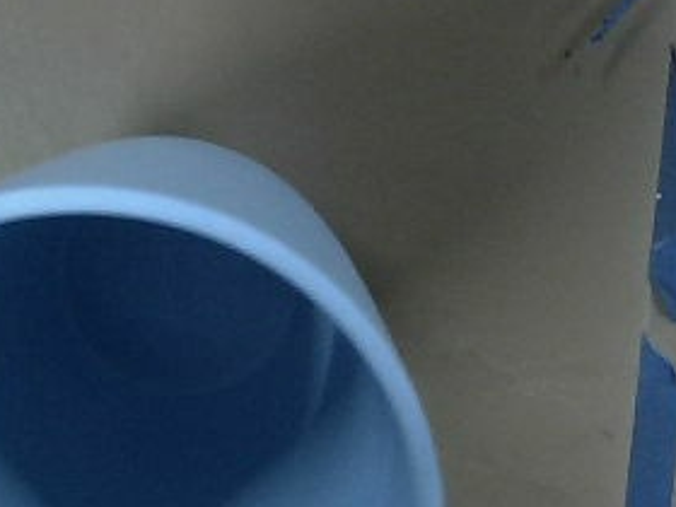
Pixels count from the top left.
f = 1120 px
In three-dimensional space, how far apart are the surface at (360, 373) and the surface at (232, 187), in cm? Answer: 6.4 cm
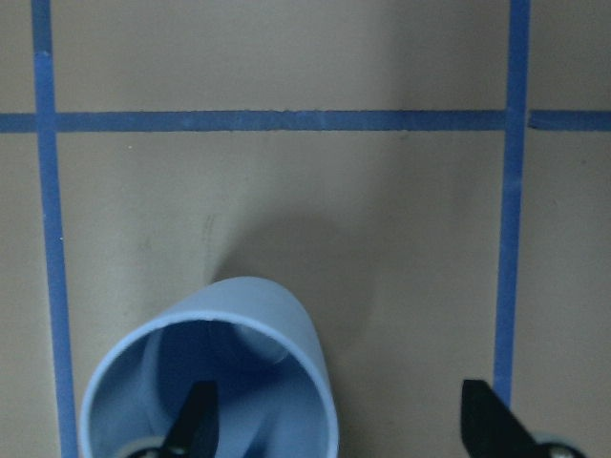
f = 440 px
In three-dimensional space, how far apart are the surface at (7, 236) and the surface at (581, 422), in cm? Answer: 32.3 cm
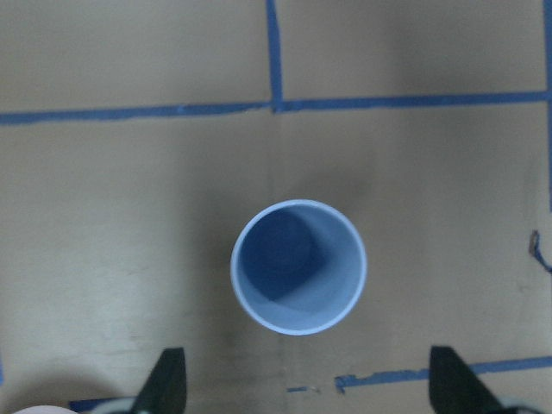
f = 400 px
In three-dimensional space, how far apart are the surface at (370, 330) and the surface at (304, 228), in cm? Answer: 10.6 cm
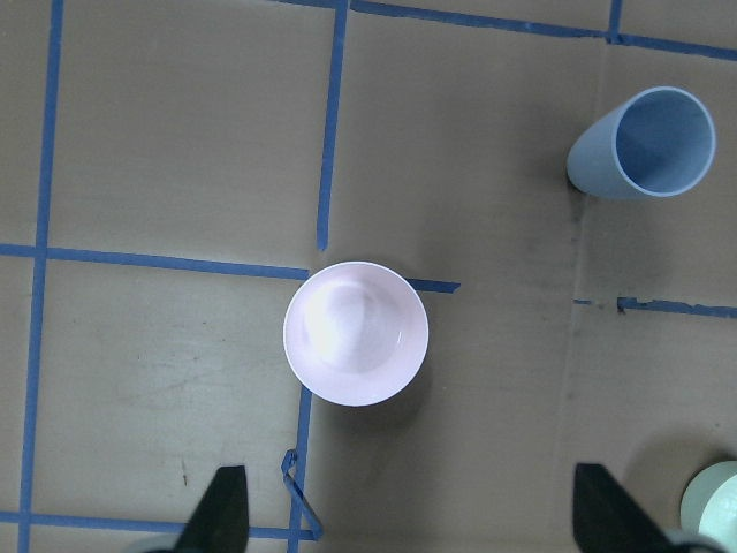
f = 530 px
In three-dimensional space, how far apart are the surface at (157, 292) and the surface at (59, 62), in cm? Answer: 21.1 cm
